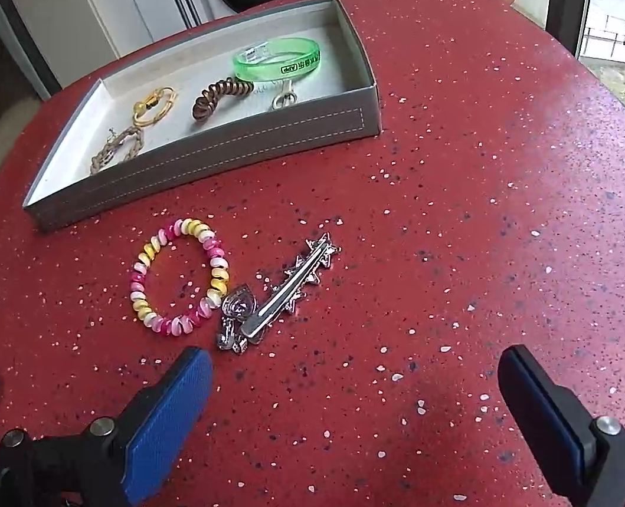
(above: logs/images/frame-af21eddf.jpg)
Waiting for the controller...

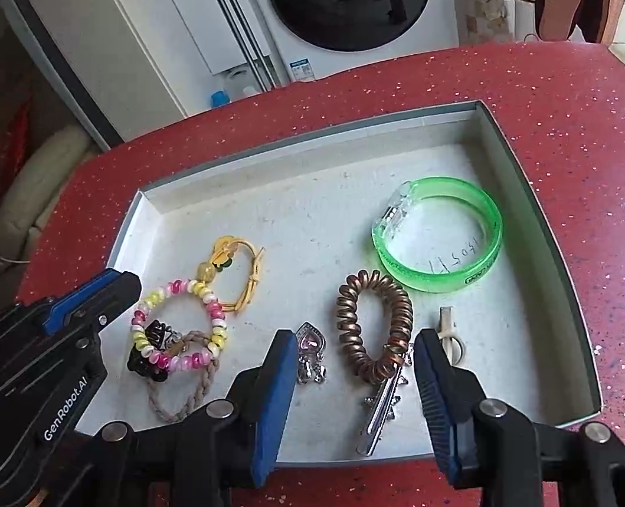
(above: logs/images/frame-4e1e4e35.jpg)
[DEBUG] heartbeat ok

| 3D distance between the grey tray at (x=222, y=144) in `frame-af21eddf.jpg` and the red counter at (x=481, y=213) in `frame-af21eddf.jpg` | 0.15 m |
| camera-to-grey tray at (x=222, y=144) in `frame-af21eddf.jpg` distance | 0.21 m |
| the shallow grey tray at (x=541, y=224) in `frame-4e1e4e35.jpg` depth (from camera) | 0.15 m |
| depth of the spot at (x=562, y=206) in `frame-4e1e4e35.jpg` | 0.19 m |
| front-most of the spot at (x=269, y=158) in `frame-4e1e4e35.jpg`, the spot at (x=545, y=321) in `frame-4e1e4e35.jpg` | the spot at (x=545, y=321) in `frame-4e1e4e35.jpg` |
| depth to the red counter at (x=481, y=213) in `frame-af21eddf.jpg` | 0.17 m |
